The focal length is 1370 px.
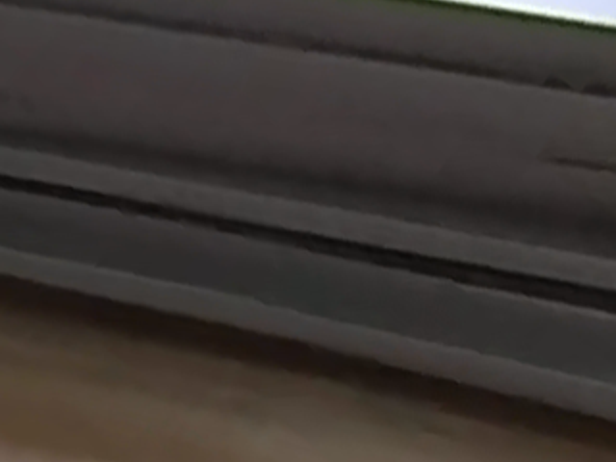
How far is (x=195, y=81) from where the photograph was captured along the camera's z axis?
488 millimetres

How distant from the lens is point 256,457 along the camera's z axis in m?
0.476

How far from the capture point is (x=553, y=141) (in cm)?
48.3

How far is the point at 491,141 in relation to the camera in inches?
19.21

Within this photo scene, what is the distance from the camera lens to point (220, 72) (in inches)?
19.11

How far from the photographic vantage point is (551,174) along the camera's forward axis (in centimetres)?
48.9

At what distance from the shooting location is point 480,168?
0.493 metres
